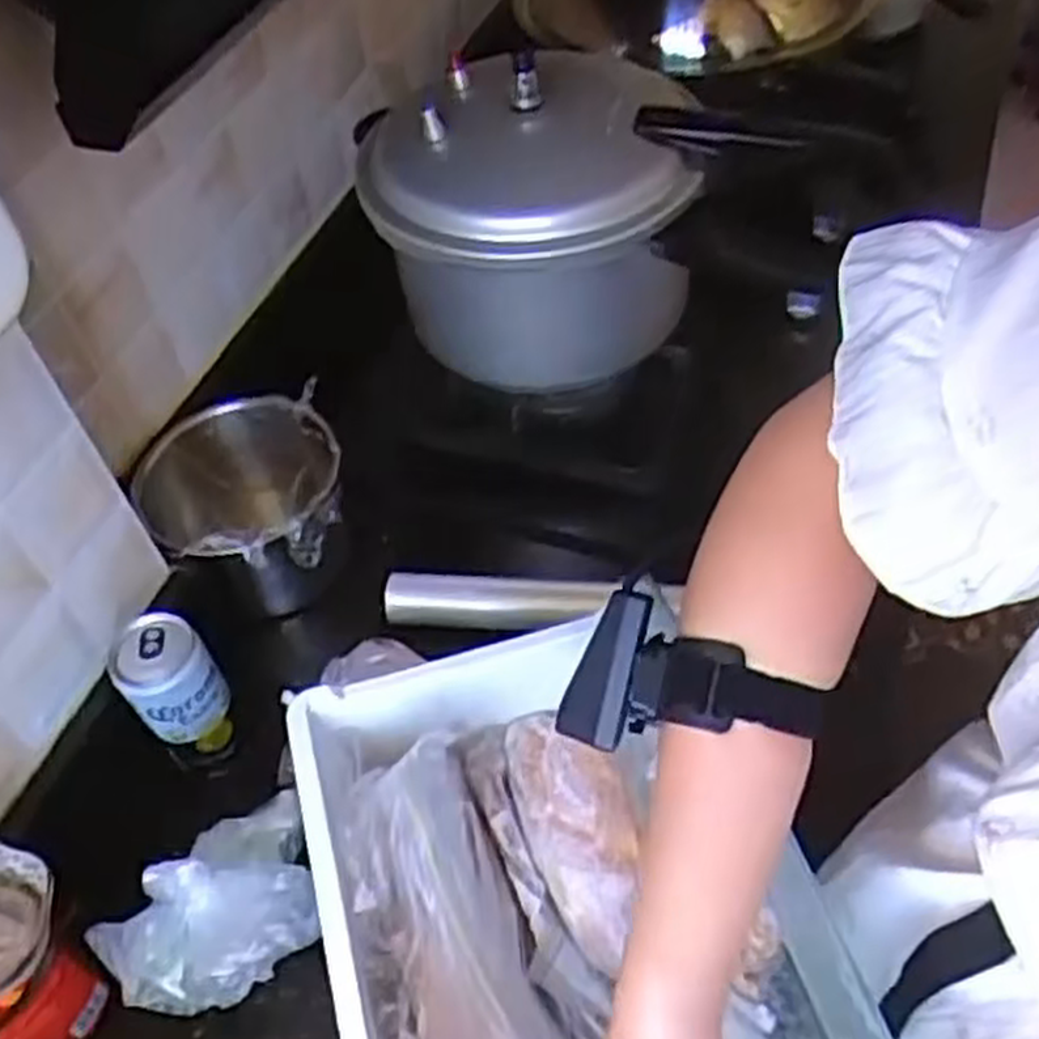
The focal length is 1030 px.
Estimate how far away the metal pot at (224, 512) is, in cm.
83.2
